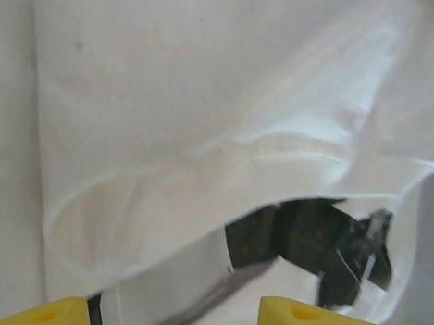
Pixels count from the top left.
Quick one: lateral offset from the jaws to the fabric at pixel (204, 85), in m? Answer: Right: 0.014 meters
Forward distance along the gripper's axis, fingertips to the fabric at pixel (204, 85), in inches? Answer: 3.7 inches
